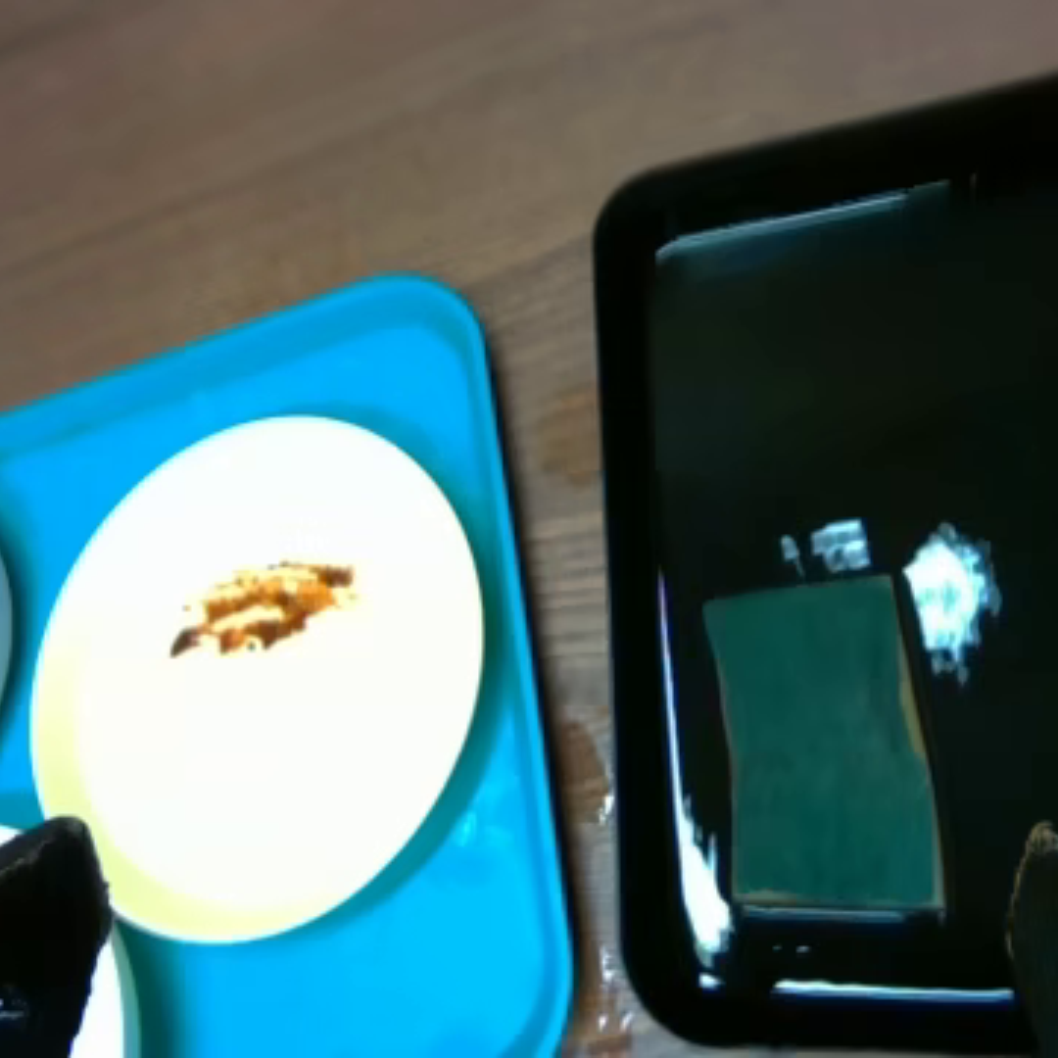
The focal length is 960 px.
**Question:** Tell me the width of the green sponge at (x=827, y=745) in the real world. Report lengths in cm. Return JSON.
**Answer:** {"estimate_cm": 5.6}

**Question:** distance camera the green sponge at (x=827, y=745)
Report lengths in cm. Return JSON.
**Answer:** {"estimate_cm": 28.1}

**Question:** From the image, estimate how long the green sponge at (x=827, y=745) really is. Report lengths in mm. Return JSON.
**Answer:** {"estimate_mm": 95}

